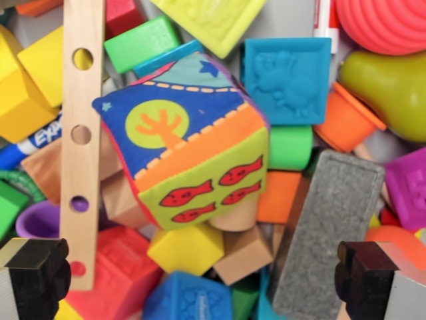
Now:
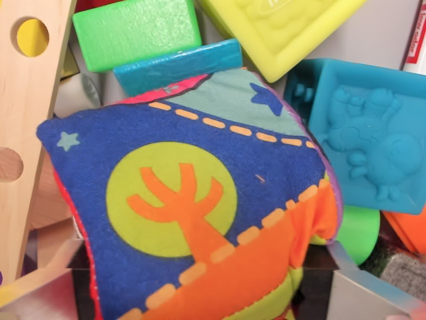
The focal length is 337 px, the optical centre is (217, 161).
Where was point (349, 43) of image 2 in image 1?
[275, 25]
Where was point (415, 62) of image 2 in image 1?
[317, 27]
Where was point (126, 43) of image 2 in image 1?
[135, 52]
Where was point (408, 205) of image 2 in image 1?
[315, 117]
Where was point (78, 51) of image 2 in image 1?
[109, 64]
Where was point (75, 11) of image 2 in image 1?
[105, 40]
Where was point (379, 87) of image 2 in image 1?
[281, 50]
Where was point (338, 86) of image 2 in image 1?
[257, 53]
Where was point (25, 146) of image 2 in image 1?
[90, 121]
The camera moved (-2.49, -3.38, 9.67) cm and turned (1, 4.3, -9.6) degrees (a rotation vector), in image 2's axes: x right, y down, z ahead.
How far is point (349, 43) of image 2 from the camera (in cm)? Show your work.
In image 1: (275, 25)
Lens distortion: small
With the camera's turn undone = (275, 25) rotated by (-1, -4.3, 9.6) degrees = (270, 43)
Shift in x = 270 - 349 = -79 px
Pixels from centre = 270 - 217 = 53 px
Depth = (focal length * move right - pixels from centre * move ahead) / shift = (337 * (-2.49) - 53 * 9.67) / (-79) = (-839.13 - 512.51) / (-79) = -1351.64 / (-79) = 17.1 cm
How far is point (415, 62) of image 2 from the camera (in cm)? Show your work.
In image 1: (317, 27)
Lens distortion: small
With the camera's turn undone = (317, 27) rotated by (-1, -4.3, 9.6) degrees = (309, 52)
Shift in x = 309 - 415 = -106 px
Pixels from centre = 309 - 217 = 92 px
Depth = (focal length * move right - pixels from centre * move ahead) / shift = (337 * (-2.49) - 92 * 9.67) / (-106) = (-839.13 - 889.64) / (-106) = -1728.77 / (-106) = 16.3 cm
